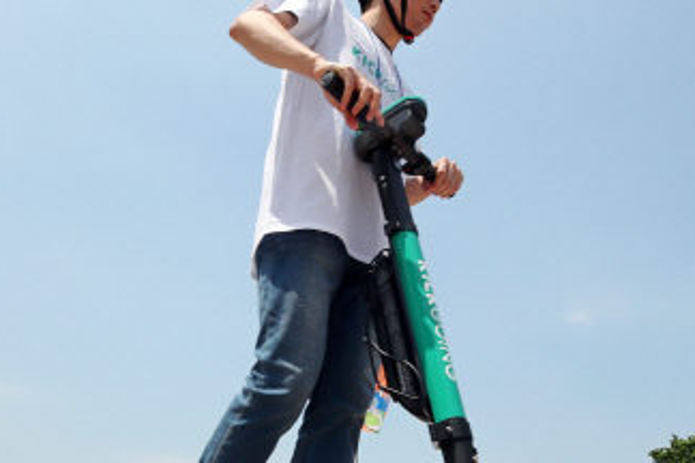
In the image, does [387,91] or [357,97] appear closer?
[357,97]

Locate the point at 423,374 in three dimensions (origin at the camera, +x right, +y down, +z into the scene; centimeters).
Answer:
(20, 37, 182)

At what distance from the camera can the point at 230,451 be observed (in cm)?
207

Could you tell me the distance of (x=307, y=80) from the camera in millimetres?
2563

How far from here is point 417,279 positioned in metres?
1.96

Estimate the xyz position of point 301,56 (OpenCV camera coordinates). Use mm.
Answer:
(-133, -510, 2250)

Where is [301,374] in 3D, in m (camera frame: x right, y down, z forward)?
(-0.13, 0.42, 2.07)

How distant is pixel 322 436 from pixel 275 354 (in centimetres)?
35

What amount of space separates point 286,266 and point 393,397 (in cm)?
55

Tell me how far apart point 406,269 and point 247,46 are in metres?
0.93

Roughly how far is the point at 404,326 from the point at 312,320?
0.32m

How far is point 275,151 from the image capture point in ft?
8.16

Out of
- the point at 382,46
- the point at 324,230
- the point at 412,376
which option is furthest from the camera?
the point at 382,46

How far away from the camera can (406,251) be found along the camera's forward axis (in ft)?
6.60

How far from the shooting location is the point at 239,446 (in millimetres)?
2071

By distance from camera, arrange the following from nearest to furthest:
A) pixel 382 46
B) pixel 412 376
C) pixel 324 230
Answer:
pixel 412 376 < pixel 324 230 < pixel 382 46

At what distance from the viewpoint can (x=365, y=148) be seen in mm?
2212

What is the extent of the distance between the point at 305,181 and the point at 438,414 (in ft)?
3.09

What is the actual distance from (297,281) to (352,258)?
23cm

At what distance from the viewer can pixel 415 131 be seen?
7.17 ft

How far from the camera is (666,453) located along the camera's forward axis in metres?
28.6

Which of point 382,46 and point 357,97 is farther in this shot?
point 382,46

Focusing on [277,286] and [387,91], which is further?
[387,91]
